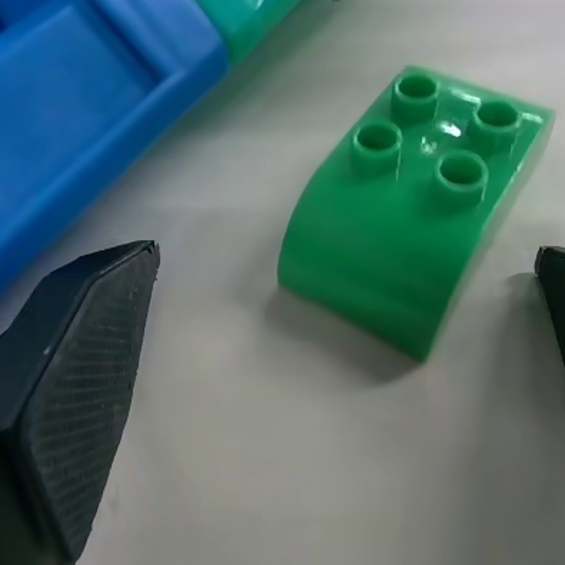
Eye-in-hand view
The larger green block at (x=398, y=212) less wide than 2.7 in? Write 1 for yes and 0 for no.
1
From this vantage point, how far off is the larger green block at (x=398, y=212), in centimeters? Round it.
9 cm
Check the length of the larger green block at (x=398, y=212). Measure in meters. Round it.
0.05 m
